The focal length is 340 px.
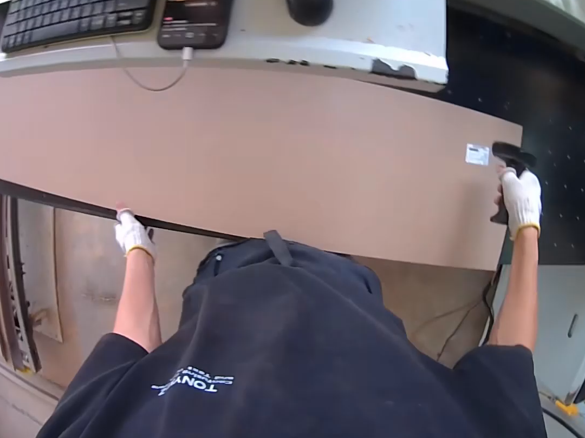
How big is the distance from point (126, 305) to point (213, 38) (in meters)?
0.432

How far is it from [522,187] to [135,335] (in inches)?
26.25

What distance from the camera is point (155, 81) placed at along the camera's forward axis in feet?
1.010

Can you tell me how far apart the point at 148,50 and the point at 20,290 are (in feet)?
5.804

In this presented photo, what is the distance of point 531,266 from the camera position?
43.4 centimetres

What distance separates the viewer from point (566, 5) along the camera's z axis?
0.419 m

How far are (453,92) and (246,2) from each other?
511 millimetres

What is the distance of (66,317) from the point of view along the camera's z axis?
5.449 ft

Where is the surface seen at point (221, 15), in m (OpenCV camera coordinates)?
(-0.079, -0.213, 0.301)

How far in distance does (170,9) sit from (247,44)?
10.1 cm

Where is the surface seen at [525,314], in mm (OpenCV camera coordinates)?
(361, 162, 417)

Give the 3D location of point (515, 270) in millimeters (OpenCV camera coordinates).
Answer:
(362, 94, 455)

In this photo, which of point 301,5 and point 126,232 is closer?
point 301,5

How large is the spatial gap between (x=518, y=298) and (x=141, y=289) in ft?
2.062

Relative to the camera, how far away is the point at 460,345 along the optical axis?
1.587 metres

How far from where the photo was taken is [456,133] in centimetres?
63.5

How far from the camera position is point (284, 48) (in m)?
0.316

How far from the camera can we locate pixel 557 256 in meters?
0.692

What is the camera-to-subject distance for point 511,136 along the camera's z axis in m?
0.617
